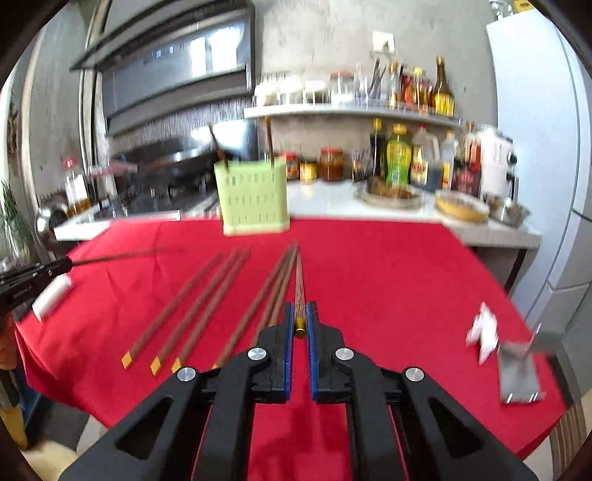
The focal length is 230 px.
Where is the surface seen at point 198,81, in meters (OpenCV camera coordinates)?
(-0.426, -0.733, 0.695)

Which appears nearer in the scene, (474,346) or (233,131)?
(474,346)

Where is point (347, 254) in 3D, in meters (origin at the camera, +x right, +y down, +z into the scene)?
(0.082, 0.001, 0.377)

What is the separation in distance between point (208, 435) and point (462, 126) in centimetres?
98.6

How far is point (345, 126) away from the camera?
0.787 metres

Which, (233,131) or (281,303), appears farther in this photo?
(233,131)

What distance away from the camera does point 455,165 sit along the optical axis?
2.039ft

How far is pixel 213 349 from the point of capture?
21.5 cm

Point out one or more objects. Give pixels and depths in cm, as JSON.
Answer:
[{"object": "crumpled white tissue", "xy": [483, 333], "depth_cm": 17.6}]

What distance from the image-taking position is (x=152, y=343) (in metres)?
0.214

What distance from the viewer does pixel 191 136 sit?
0.859 metres

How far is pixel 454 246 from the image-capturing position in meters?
0.380

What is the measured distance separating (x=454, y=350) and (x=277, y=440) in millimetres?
201

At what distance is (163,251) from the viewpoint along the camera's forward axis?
0.408 metres

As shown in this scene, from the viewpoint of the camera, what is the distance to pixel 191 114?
80.7 centimetres

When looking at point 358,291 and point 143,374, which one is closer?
point 143,374

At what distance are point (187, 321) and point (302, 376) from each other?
0.504 feet

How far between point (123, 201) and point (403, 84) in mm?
1283
